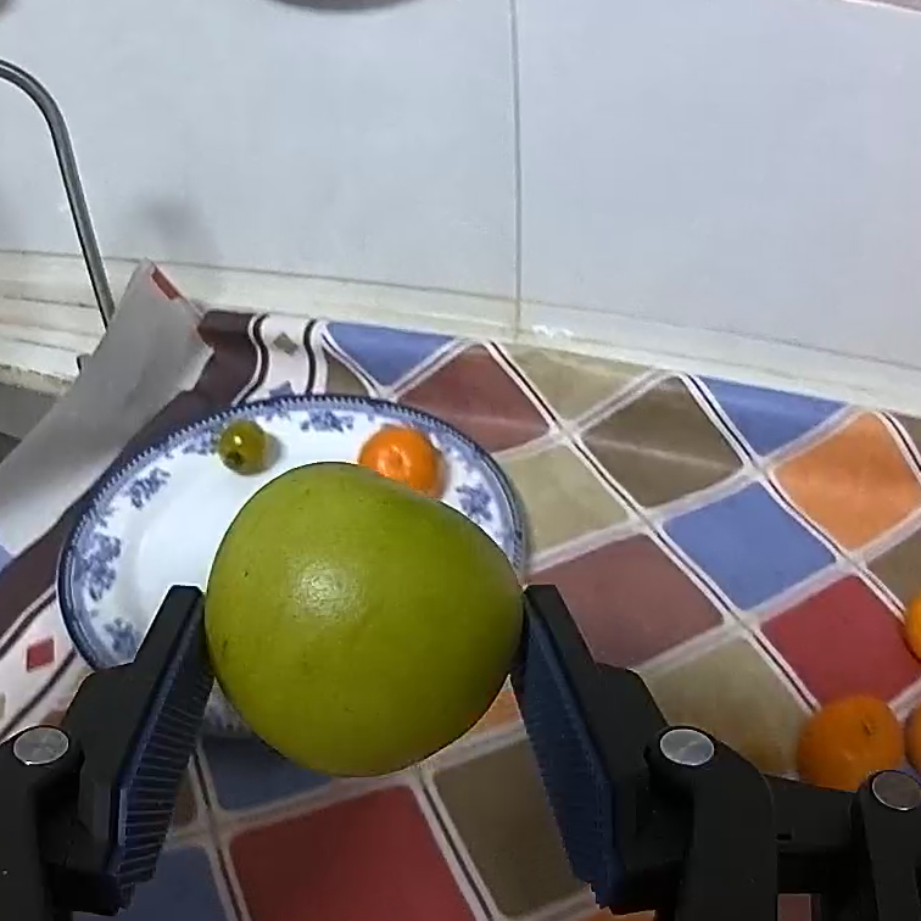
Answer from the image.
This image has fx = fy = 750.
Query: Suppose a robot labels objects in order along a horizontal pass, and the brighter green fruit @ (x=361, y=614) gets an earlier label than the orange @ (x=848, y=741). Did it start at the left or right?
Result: Left
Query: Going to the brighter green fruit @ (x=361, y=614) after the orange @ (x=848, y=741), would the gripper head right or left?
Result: Left
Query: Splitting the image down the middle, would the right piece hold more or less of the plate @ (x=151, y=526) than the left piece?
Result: Less
